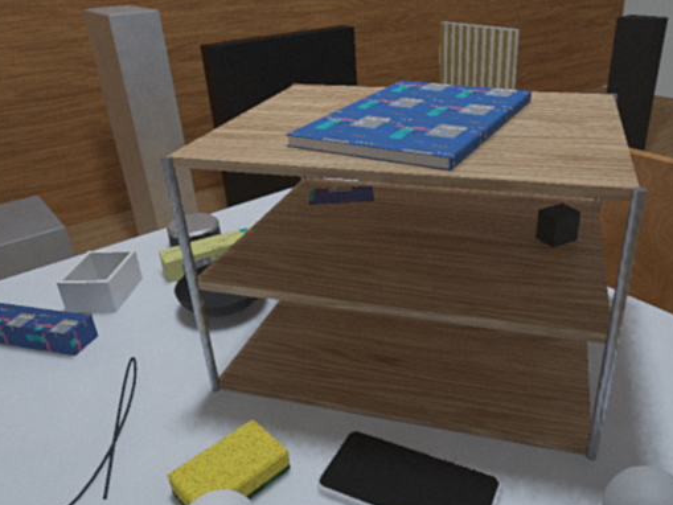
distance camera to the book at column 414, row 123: 0.55m
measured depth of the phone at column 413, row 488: 0.52m
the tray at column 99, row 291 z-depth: 0.82m
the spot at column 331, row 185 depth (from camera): 0.81m
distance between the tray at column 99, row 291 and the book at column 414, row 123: 0.51m
